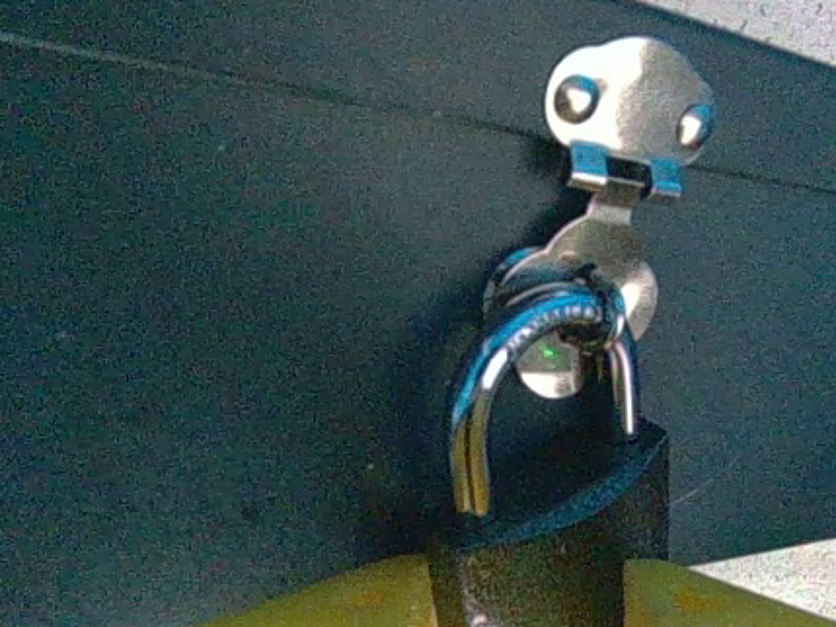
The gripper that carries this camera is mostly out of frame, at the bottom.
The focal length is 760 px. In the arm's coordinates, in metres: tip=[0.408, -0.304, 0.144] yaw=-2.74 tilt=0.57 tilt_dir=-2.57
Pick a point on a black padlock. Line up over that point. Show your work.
Black padlock: at (548, 526)
Where the gripper would land: (524, 598)
Error right in the picture ≈ -0.002 m
Error up in the picture ≈ 0.016 m
Picture right, in the arm's axes = (cos(yaw), sin(yaw)) = (cos(-2.74), sin(-2.74)) = (-0.920, -0.391)
Picture up, in the arm's axes = (-sin(yaw), cos(yaw)) = (0.391, -0.920)
Move = error right × picture right + error up × picture up = -0.002 × (-0.920, -0.391) + 0.016 × (0.391, -0.920) = (0.008, -0.014) m
New position = tip + move = (0.408, -0.304) + (0.008, -0.014) = (0.416, -0.318) m
Length of the move = √(0.008² + (-0.014)²) = 0.016 m
Lined up before the move (within 0.02 m)? 0.016 < 0.02, so yes
